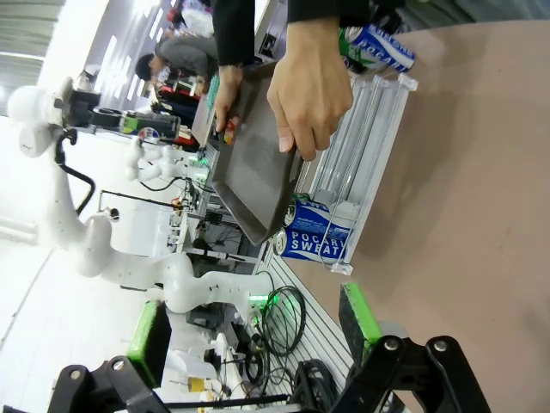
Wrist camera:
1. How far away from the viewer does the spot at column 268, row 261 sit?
Approximately 123.1 cm
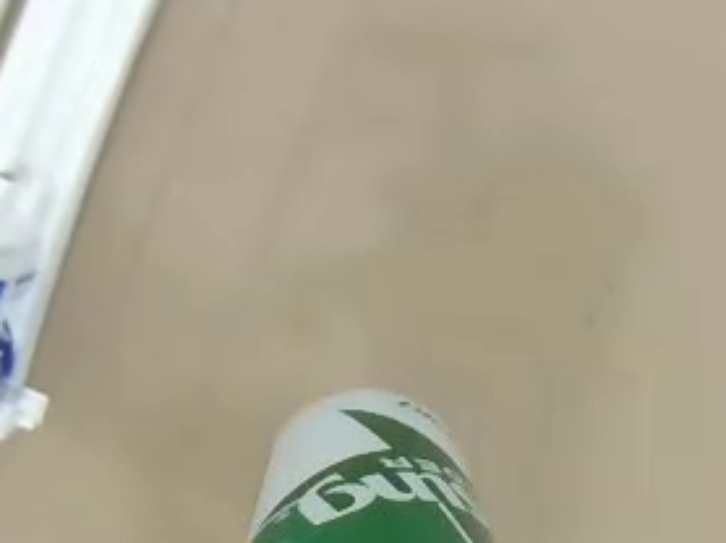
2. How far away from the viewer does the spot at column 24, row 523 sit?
Approximately 50.1 cm
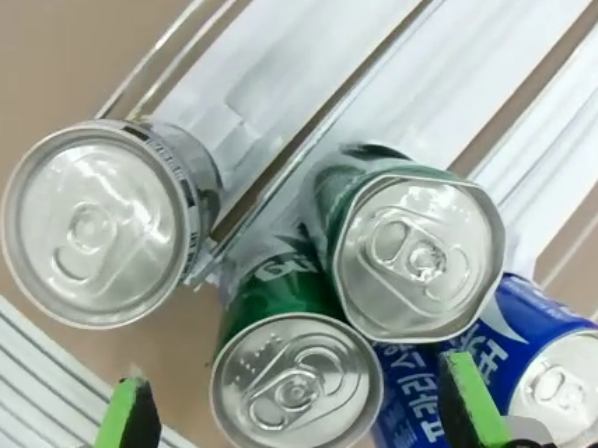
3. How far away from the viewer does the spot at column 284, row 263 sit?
Approximately 18.2 cm
